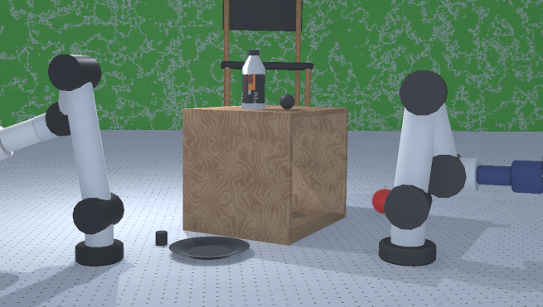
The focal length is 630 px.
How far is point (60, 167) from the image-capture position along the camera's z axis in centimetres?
265.7

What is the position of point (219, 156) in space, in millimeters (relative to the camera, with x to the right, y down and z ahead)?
(-124, 8, 1507)

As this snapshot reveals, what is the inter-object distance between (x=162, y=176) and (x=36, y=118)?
43.39 inches

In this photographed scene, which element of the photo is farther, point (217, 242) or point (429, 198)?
point (217, 242)

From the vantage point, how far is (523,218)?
5.679 feet

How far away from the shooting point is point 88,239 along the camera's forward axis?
129.1 centimetres

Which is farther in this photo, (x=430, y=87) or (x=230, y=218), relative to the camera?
(x=230, y=218)

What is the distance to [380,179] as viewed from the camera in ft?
7.93

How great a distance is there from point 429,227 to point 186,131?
667 mm

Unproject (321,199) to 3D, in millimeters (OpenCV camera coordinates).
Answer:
(139, 129, 1756)

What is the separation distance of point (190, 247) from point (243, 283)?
0.26 metres

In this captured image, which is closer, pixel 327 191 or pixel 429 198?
pixel 429 198

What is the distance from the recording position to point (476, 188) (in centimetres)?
130.0

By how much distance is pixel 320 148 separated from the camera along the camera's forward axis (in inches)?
68.56

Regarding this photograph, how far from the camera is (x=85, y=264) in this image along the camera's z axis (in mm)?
1273

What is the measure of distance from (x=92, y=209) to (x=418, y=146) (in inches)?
26.20

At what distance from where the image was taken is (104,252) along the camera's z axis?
127.3 centimetres
